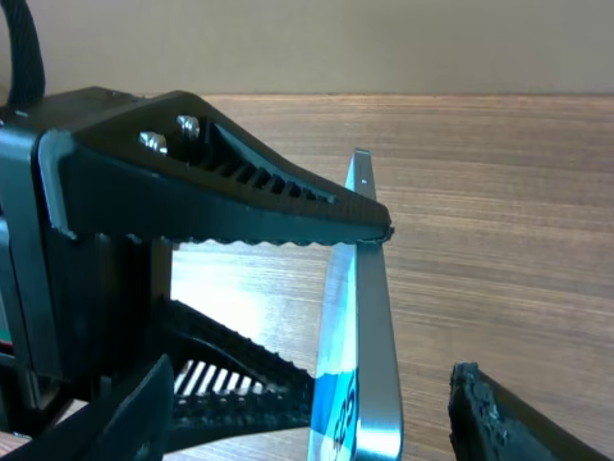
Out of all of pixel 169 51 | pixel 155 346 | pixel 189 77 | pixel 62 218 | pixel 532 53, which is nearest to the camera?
pixel 62 218

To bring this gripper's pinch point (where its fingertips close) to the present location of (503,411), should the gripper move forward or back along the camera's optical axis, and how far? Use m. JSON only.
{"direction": "back", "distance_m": 0.024}

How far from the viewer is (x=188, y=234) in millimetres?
96

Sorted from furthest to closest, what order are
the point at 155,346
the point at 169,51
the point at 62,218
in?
the point at 169,51 > the point at 155,346 > the point at 62,218

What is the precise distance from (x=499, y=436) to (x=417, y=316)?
0.35 m

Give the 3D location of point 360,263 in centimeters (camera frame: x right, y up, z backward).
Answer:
(1.3, -0.8, -10.4)

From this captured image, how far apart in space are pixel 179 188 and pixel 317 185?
4.1 cm

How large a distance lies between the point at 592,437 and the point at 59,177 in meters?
0.41

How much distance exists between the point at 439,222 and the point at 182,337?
33.9cm

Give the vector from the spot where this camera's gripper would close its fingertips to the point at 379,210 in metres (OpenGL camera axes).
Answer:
(0.019, 0.040, -0.021)

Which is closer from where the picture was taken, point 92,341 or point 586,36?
point 92,341

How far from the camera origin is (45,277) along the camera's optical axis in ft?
0.32

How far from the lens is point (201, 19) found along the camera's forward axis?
0.50 m

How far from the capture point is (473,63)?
461mm

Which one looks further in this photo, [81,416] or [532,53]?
[532,53]

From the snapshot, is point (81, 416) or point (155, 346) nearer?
point (81, 416)

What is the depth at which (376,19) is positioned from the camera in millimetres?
440

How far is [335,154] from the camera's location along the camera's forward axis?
51.4 centimetres

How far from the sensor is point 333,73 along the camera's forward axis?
52.7 centimetres

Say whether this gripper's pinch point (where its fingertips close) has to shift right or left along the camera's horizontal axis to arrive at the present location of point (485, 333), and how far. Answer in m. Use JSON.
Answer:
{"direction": "right", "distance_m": 0.165}

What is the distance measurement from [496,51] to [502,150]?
0.345 ft

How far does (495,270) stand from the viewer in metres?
0.40

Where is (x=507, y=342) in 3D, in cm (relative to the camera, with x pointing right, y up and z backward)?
(18.3, -10.2, -37.4)

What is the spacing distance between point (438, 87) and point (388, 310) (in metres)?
0.48

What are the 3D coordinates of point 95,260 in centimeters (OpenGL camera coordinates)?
(-5.9, -0.8, -11.6)

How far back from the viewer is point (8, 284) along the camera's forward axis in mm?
99

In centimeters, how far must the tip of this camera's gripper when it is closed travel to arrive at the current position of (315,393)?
5.8
